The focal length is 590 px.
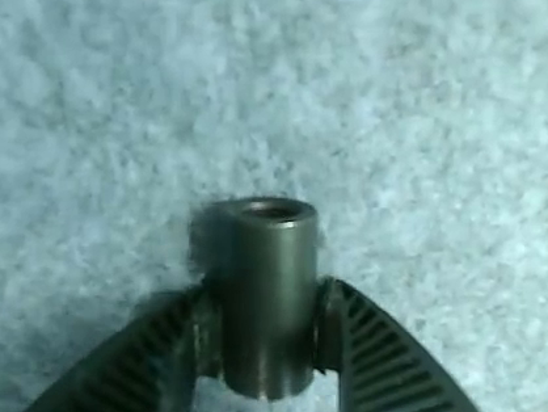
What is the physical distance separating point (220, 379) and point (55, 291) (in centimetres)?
3.6

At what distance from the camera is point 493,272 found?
12.8 centimetres

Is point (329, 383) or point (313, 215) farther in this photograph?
point (329, 383)

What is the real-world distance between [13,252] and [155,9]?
0.166 feet

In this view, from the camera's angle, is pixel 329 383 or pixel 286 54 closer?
pixel 286 54

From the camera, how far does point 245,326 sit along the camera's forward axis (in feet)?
0.355

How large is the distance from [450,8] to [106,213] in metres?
0.074

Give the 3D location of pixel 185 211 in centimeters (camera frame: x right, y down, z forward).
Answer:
(-1.7, 0.1, 11.2)

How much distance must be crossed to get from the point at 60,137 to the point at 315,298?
5.5cm

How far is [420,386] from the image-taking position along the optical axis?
9.3cm

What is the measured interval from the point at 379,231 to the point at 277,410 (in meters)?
0.044

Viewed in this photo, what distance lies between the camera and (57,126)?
0.103m

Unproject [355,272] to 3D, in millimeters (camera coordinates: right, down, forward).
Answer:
(17, 14, 122)

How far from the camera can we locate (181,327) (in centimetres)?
10.4

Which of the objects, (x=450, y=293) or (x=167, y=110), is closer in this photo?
(x=167, y=110)

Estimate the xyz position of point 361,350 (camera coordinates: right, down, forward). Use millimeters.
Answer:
(15, 24, 100)

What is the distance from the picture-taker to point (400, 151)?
116 mm

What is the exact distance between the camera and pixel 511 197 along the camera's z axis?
124mm

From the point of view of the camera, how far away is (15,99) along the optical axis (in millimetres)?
100

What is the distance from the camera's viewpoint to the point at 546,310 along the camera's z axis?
0.134m
